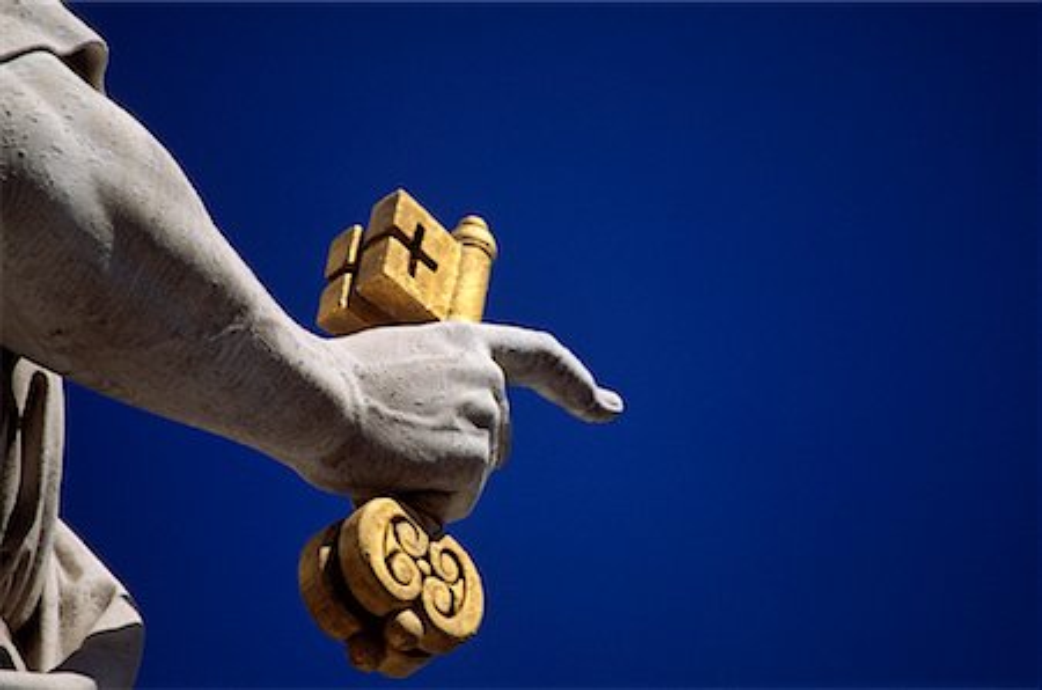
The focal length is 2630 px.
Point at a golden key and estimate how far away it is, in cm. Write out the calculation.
Pixel: (383, 538)
Edge pixels: (387, 672), (406, 195)
Span in pixels = sqrt((406 - 387)^2 + (672 - 195)^2) = 477 px
Physical span: about 76.0 cm
Distance = focal length * physical span / span in pixels = 2630 * 76.0 / 477 = 419.0 cm
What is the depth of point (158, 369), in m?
3.901
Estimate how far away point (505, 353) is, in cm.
449.0
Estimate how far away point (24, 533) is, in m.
3.965
